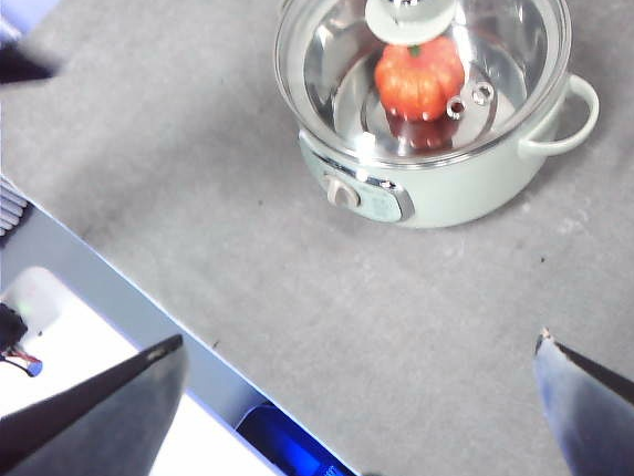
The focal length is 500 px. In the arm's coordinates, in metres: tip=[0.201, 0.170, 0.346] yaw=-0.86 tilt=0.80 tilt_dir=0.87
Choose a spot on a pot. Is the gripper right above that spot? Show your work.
Pot: at (444, 198)
Going straight down, the gripper lands at: (420, 436)
Gap right in the image ≈ 0.032 m
Gap up in the image ≈ 0.181 m
Image right, in the arm's axes = (cos(yaw), sin(yaw)) = (cos(-0.86), sin(-0.86)) = (0.652, -0.758)
Image up, in the arm's axes = (-sin(yaw), cos(yaw)) = (0.758, 0.652)
Move = gap right × image right + gap up × image up = 0.032 × (0.652, -0.758) + 0.181 × (0.758, 0.652) = (0.158, 0.094) m
Target = tip + move = (0.201, 0.170) + (0.158, 0.094) = (0.359, 0.264) m
Length of the move = √(0.158² + 0.094²) = 0.184 m
Lined up (within 0.02 m)? 0.184 ≥ 0.02, so no
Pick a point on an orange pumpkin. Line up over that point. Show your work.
Orange pumpkin: at (418, 79)
Going straight down, the gripper lands at: (420, 436)
Gap right in the image ≈ 0.015 m
Gap up in the image ≈ 0.289 m
Image right, in the arm's axes = (cos(yaw), sin(yaw)) = (cos(-0.86), sin(-0.86)) = (0.652, -0.758)
Image up, in the arm's axes = (-sin(yaw), cos(yaw)) = (0.758, 0.652)
Move = gap right × image right + gap up × image up = 0.015 × (0.652, -0.758) + 0.289 × (0.758, 0.652) = (0.229, 0.177) m
Target = tip + move = (0.201, 0.170) + (0.229, 0.177) = (0.430, 0.347) m
Length of the move = √(0.229² + 0.177²) = 0.289 m
Already lined up (within 0.02 m)? 0.289 ≥ 0.02, so no
